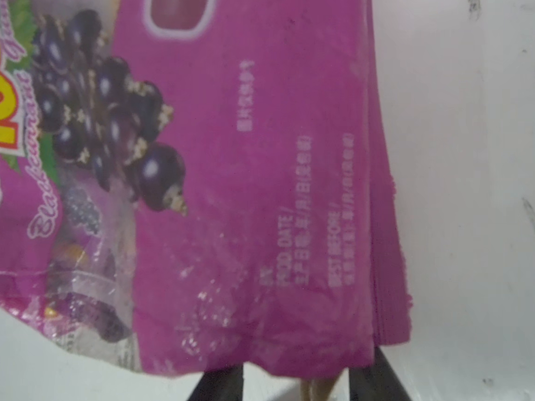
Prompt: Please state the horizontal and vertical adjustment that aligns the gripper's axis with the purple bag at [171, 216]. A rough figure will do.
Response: 0.03 metres to the left and 0.04 metres up

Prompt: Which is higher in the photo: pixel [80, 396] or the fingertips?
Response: the fingertips

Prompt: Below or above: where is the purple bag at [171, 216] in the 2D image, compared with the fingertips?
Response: above

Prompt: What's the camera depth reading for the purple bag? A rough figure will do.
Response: 0.08 metres

